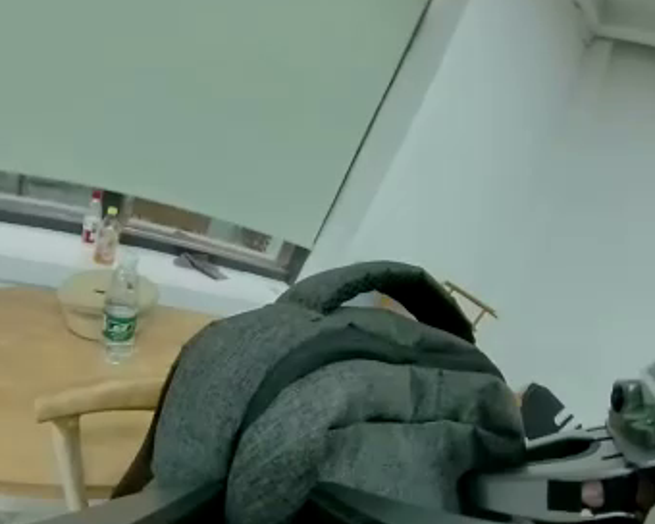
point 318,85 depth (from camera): 4.3 ft
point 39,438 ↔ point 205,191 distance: 3.6 ft
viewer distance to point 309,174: 4.6 ft
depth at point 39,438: 0.9 ft
